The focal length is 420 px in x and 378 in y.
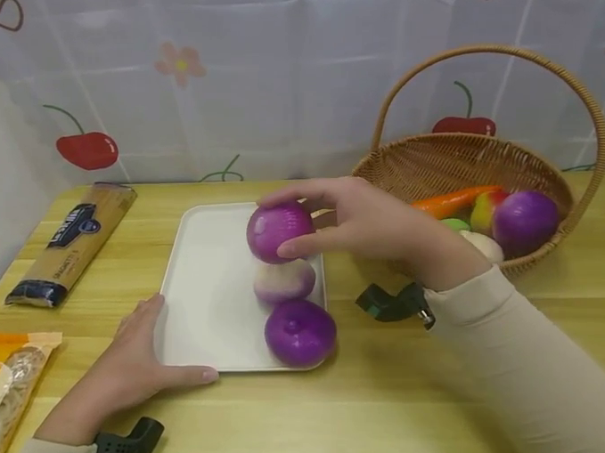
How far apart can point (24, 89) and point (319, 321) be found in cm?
56.6

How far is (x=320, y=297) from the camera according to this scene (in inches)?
21.71

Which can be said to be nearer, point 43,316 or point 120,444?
point 120,444

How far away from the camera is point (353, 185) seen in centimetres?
38.2

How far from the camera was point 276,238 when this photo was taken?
41.0 cm

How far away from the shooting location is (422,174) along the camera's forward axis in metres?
0.650

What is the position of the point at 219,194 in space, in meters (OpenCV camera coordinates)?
(-0.146, -0.064, 0.743)

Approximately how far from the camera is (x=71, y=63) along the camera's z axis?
584mm

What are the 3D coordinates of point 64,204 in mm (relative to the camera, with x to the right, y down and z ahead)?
(-398, -41, 695)

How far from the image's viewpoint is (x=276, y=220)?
412 mm

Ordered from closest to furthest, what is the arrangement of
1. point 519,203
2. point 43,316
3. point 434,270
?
1. point 434,270
2. point 519,203
3. point 43,316

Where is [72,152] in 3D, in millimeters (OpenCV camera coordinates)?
(-387, -138, 694)

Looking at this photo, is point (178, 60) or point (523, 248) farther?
point (178, 60)

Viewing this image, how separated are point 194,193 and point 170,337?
1.021 feet

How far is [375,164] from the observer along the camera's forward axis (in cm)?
59.9

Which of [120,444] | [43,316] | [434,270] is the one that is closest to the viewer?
[434,270]

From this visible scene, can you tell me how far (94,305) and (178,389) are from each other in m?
0.195

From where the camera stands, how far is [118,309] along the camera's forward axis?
57.1 centimetres

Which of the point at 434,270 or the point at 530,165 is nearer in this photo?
the point at 434,270

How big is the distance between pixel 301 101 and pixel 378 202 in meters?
0.341

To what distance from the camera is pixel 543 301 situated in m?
0.551

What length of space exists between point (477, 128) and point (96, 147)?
2.032ft

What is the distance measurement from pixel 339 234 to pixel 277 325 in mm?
161
